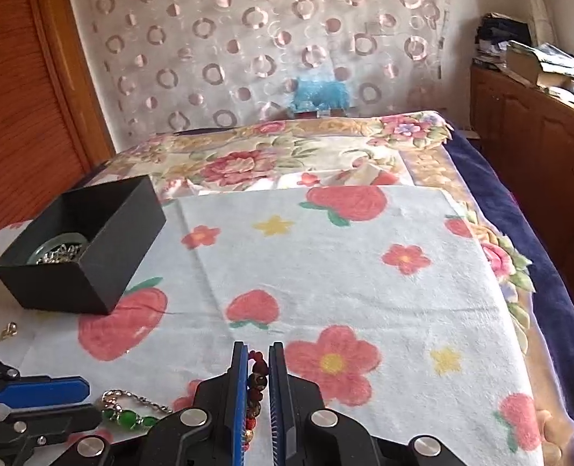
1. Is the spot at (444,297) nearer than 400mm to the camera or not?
Yes.
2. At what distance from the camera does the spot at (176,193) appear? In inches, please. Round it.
About 37in.
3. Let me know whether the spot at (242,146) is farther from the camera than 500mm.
Yes.
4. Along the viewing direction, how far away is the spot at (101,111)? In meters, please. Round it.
About 2.05m.
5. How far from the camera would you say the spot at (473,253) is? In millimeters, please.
About 228mm.
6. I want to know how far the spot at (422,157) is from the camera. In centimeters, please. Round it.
About 102cm.
